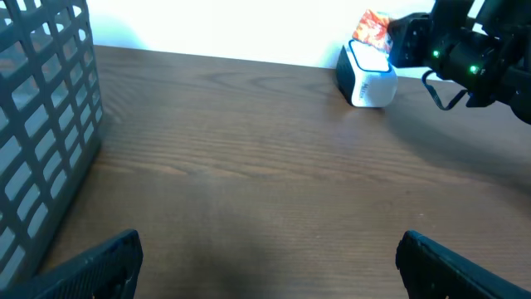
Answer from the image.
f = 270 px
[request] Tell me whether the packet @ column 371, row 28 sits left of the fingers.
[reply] No.
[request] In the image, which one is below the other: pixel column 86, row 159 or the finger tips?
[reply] The finger tips.
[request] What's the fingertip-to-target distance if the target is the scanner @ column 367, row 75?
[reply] 43.7 cm.
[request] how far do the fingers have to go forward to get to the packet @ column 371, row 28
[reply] 40.4 cm.
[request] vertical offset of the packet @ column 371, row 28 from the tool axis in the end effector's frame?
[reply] 5.8 cm up.
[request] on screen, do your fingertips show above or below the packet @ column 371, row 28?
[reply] Below.
